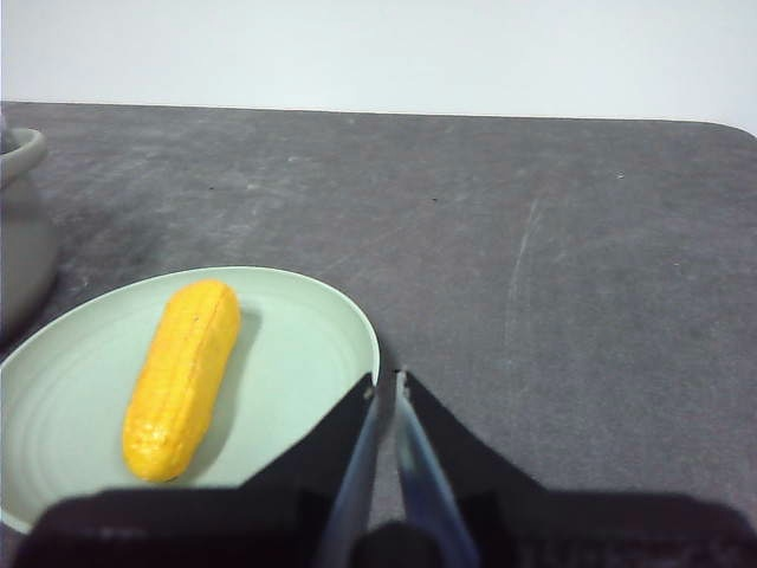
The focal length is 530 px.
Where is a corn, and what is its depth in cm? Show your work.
Location: (169, 413)
Endpoints: (144, 367), (217, 392)
Apparent span = sqrt((217 - 144)^2 + (392 - 367)^2) = 77 px
Actual span ≈ 3.7 cm
Depth = focal length * actual span / apparent span = 530 * 3.7 / 77 = 25.5 cm
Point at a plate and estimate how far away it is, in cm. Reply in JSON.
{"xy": [305, 346], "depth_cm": 32.7}
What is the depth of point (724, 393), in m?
0.297
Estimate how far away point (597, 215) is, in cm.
48.2
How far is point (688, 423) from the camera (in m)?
0.280
